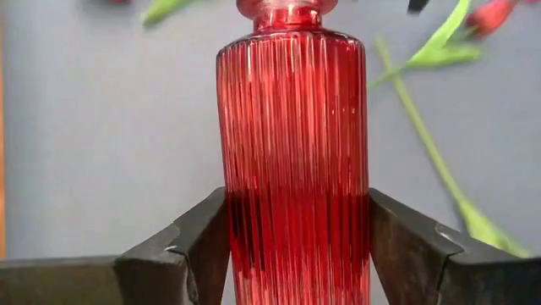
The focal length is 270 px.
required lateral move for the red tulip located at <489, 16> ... right
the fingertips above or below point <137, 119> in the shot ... below
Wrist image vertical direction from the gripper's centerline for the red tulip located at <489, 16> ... up
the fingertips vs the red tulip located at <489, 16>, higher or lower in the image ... lower
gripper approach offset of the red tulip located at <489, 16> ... 0.244 m
